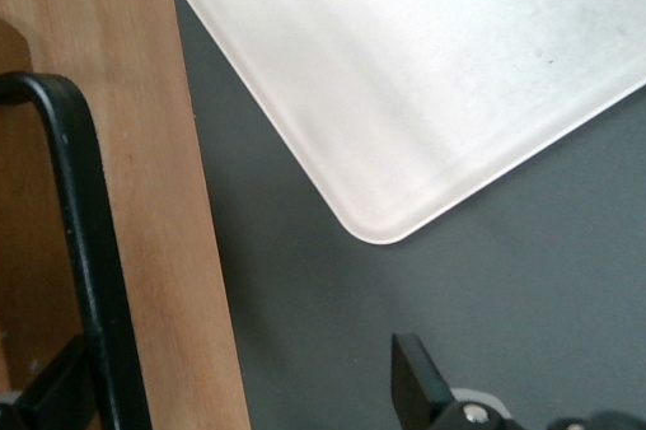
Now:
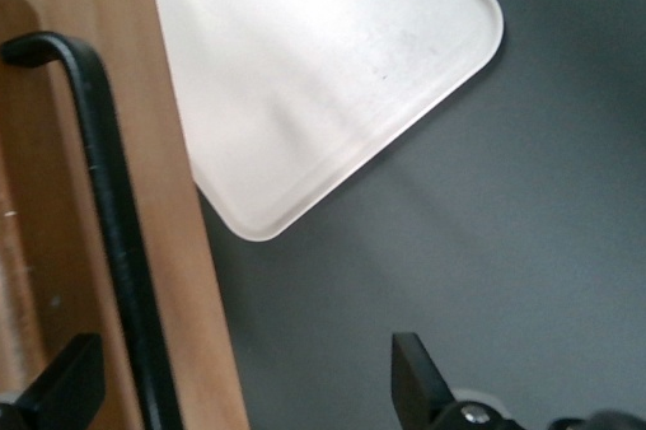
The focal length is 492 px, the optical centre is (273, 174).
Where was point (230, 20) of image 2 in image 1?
out of view
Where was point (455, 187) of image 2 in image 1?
[634, 198]
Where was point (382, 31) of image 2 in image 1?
[552, 5]
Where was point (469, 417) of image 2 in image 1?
on the gripper
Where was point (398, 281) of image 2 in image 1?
[546, 302]
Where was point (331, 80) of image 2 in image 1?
[480, 63]
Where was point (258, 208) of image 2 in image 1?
[378, 206]
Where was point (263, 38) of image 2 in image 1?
[398, 11]
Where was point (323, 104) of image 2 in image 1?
[468, 91]
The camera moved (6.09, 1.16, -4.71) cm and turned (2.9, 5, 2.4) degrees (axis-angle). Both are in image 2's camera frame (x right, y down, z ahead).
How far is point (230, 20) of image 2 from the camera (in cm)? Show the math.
Match in image 1: out of view, so can't triangulate
Depth by eye: about 41.4 cm
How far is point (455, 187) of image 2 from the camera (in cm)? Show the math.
Match in image 1: (634, 198)
Lens distortion: small
Corrected for the turn = (634, 198) rotated by (-2.9, -5, -2.4) degrees = (574, 207)
Disparity in x = 574 - 455 = 119 px
Pixels from centre = 574 - 273 = 301 px
Depth = (focal length * move right - pixels from centre * move ahead) / disparity = (492 * 6.09 - 301 * (-4.71)) / 119 = (2996.28 - (-1417.71)) / 119 = 4413.99 / 119 = 37.1 cm
